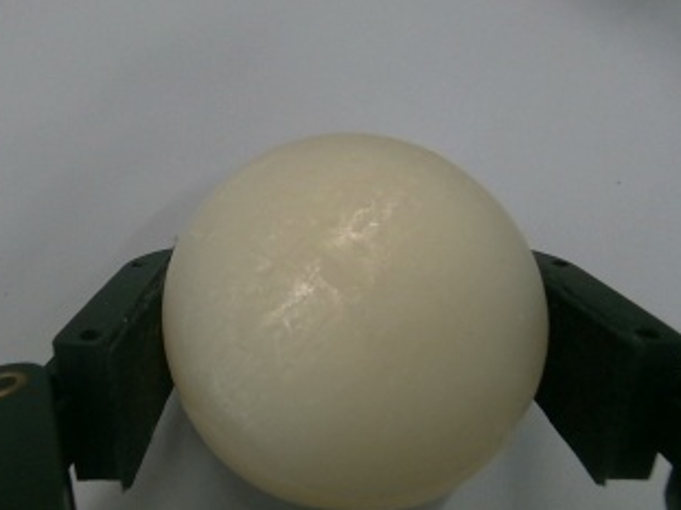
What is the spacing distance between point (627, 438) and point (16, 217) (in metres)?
0.132

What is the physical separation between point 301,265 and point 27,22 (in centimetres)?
12.9

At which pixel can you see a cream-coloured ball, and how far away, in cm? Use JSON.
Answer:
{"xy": [355, 318], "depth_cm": 6.7}

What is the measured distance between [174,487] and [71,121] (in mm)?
96

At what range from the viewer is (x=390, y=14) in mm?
147

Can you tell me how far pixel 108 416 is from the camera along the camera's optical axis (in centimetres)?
6.4

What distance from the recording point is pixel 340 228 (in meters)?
0.070

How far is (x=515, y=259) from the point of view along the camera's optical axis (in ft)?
0.255

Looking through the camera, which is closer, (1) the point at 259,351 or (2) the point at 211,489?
(1) the point at 259,351

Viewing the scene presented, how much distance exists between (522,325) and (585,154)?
0.268 ft

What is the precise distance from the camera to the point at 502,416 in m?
0.071

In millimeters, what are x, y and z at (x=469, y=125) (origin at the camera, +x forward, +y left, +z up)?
(135, -35, 36)

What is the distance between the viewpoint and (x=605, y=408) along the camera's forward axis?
2.95 inches

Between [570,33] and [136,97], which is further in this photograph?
[570,33]

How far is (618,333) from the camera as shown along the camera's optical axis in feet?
0.236

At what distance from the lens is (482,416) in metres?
0.069

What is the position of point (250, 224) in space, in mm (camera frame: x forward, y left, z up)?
(72, 14, 5)

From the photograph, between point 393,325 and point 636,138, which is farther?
point 636,138
